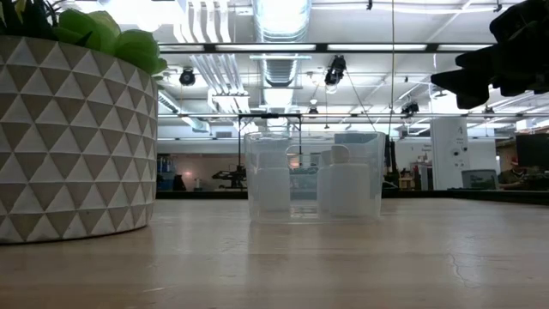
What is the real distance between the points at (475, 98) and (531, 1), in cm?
12.5
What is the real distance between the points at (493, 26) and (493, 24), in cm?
0.3
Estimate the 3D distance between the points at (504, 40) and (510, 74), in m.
0.098
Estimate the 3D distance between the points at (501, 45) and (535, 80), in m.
0.066
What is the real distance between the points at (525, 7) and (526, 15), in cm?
1.0
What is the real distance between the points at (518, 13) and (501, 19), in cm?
2.7
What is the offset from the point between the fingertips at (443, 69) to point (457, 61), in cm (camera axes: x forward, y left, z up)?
-2.9, 0.1, 0.1
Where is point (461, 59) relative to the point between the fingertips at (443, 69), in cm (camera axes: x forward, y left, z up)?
-3.1, -0.3, 0.3
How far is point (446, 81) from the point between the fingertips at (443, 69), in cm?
3.3
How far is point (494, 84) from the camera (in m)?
0.389
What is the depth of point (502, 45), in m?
0.324
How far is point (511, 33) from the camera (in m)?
0.371
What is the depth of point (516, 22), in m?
0.360
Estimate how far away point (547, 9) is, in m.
0.329
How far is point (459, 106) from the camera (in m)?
0.447
